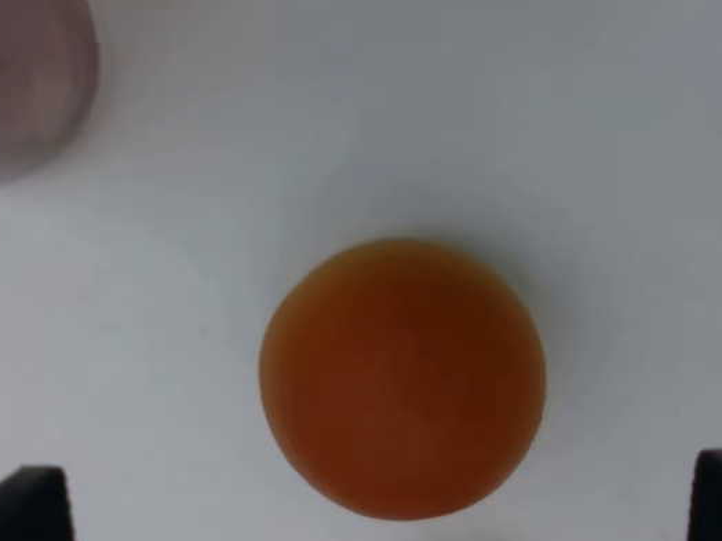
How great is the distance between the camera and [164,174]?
214 mm

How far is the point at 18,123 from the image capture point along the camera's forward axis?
0.642ft

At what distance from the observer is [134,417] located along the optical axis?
0.720ft

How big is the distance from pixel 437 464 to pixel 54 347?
0.104m

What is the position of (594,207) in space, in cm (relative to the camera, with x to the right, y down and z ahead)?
(6.1, -1.6, 21.8)

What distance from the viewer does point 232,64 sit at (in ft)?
0.694

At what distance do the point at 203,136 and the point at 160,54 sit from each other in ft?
0.074

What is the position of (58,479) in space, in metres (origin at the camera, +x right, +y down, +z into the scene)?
(-0.042, 0.029, 0.114)

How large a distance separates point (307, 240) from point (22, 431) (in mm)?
91

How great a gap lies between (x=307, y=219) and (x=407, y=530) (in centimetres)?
8.8

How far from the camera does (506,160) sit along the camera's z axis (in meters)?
0.216

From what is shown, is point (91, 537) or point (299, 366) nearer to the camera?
point (299, 366)

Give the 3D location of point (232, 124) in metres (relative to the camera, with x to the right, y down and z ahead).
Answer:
(-0.033, -0.037, 0.213)

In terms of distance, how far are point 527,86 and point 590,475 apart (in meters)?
0.104

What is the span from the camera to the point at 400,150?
8.46 inches

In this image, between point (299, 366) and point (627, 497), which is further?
point (627, 497)

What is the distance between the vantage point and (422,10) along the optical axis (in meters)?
0.212

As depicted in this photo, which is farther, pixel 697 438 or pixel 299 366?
pixel 697 438

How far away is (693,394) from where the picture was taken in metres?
0.222

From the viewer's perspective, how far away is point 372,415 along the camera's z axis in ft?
0.618

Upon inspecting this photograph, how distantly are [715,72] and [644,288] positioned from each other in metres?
0.057
